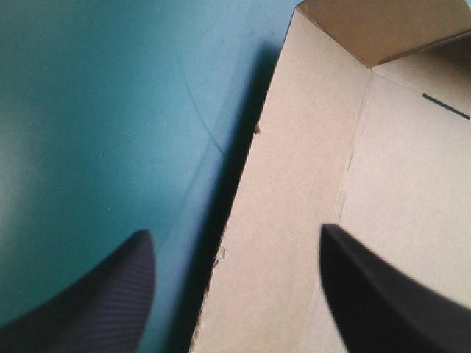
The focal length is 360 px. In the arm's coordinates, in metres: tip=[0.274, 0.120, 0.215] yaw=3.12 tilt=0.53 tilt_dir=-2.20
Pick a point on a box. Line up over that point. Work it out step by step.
Box: pixel (362, 145)
Where the gripper would land: (169, 217)
Offset right in the image ≈ 0.165 m
Offset up in the image ≈ 0.052 m
Image right, in the arm's axes = (cos(yaw), sin(yaw)) = (cos(3.12), sin(3.12)) = (-1.000, 0.022)
Image up, in the arm's axes = (-sin(yaw), cos(yaw)) = (-0.022, -1.000)
Move = offset right × image right + offset up × image up = 0.165 × (-1.000, 0.022) + 0.052 × (-0.022, -1.000) = (-0.166, -0.048) m
Target = tip + move = (0.274, 0.120) + (-0.166, -0.048) = (0.108, 0.072) m
Length of the move = √((-0.166)² + (-0.048)²) = 0.173 m
Lined up before moving (within 0.02 m)? 0.173 ≥ 0.02, so no
